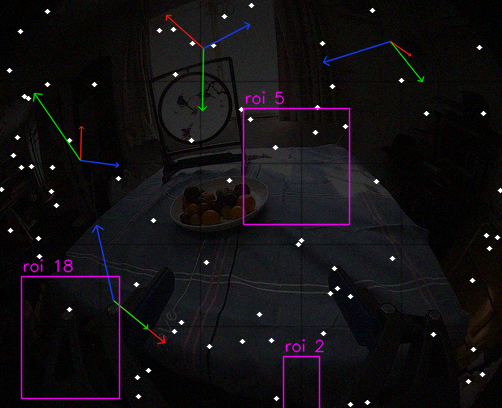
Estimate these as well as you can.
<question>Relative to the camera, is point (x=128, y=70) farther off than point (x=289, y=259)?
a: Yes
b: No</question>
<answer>a</answer>
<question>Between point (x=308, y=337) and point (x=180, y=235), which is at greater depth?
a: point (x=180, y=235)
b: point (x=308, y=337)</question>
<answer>a</answer>
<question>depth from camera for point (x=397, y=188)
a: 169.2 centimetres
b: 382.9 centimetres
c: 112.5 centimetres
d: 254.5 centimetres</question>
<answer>c</answer>
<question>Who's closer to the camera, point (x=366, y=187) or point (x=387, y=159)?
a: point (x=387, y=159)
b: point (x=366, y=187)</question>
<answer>b</answer>
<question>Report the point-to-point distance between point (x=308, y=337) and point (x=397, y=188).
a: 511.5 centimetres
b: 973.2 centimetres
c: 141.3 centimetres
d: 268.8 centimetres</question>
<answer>c</answer>
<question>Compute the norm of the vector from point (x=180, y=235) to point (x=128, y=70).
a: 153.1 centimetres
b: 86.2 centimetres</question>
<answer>a</answer>
